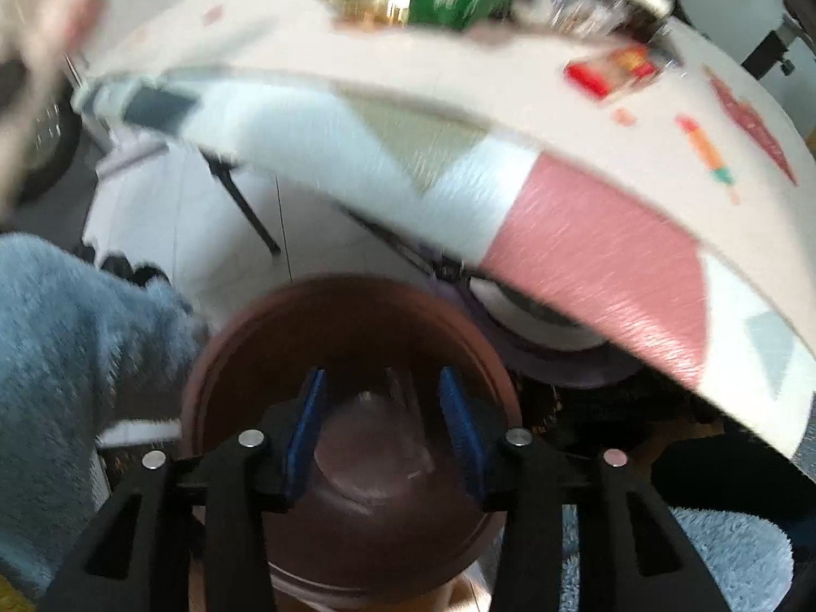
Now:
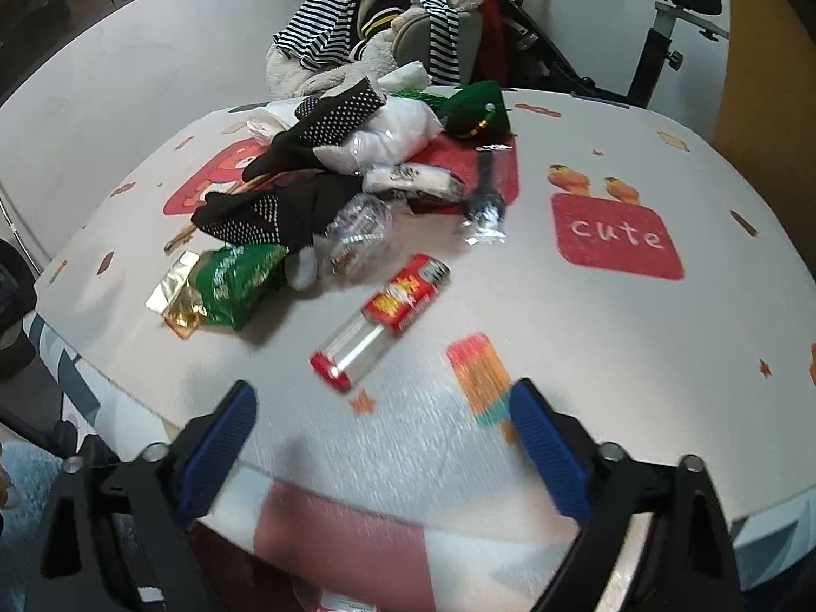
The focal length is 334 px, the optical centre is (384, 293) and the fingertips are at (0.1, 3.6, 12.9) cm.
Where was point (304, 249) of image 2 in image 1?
out of view
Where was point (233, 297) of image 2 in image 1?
[465, 3]
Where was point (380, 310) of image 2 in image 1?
[624, 61]
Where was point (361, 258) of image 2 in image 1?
[594, 24]
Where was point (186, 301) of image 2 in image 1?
[385, 1]
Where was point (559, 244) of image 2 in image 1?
[722, 106]
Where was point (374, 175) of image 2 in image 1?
out of view
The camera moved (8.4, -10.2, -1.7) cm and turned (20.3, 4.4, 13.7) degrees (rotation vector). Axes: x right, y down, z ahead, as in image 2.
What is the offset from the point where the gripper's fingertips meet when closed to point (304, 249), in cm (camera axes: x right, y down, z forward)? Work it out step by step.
In image 1: out of view, so can't triangulate
Depth ≈ 18.5 cm
Right of the camera = (x - centre x) × depth / focal length = (304 - 384) × 18.5 / 334 = -4.4 cm
Down from the camera = (y - centre y) × depth / focal length = (249 - 293) × 18.5 / 334 = -2.4 cm
From the fingertips = (right, down, depth) - fingertips = (-4.4, -2.4, 18.5) - (0.1, 3.6, 12.9) = (-4.5, -6.0, 5.6) cm
Between the fingers? no
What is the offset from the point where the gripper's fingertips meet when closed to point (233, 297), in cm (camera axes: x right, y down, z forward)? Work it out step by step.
In image 1: (465, 3)
Lens distortion: too large to triangulate
Depth ≈ 16.9 cm
Right of the camera ≈ -8.2 cm
Down from the camera ≈ 0.2 cm
From the fingertips = (right, down, depth) - fingertips = (-8.2, 0.2, 16.9) - (0.1, 3.6, 12.9) = (-8.3, -3.4, 4.0) cm
Between the fingers? no
